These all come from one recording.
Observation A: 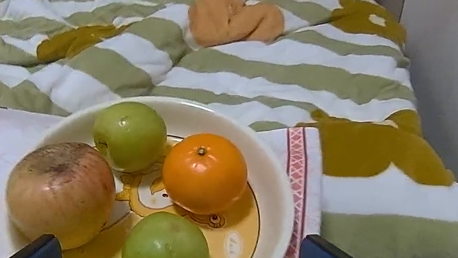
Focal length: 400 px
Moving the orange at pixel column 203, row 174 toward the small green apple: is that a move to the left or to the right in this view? left
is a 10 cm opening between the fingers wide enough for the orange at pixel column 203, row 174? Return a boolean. True
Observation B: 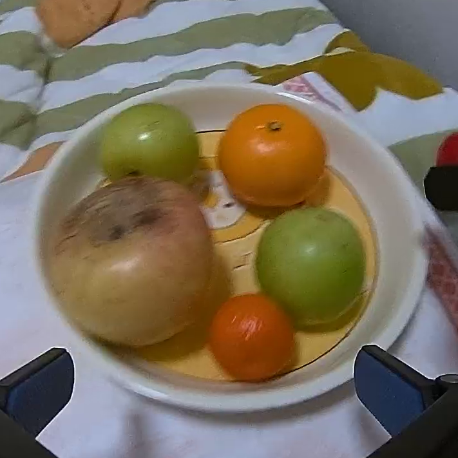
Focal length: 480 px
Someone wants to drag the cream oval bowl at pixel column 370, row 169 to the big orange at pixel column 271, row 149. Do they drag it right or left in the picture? left
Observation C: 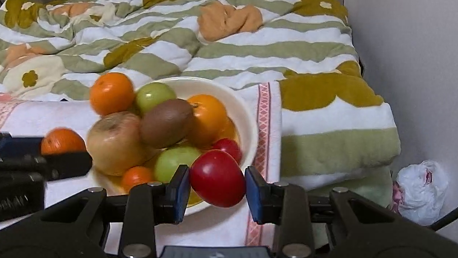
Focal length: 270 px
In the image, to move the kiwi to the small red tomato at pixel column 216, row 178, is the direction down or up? down
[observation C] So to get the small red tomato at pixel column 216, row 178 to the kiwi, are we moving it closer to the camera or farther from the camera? farther
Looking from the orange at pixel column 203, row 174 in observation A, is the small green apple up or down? up
